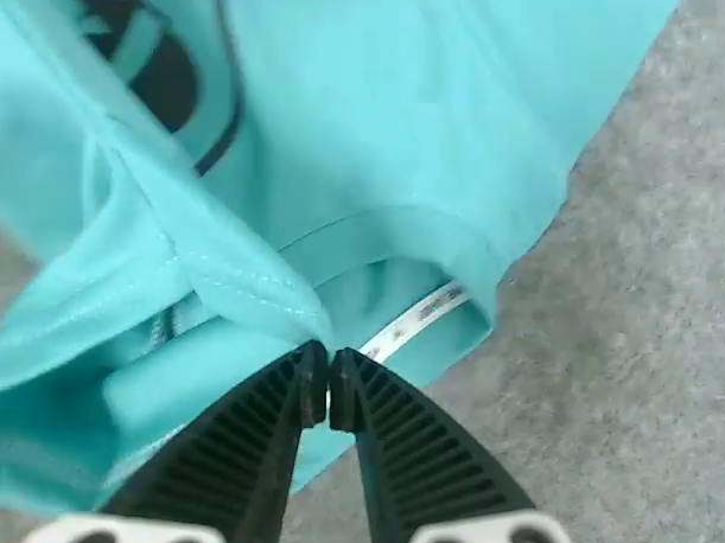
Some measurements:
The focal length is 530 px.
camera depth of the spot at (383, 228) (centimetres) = 21.1
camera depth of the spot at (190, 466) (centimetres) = 8.8
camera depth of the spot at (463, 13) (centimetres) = 20.7
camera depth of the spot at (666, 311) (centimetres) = 25.2
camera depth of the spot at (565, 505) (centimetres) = 25.9
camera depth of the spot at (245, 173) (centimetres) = 19.3
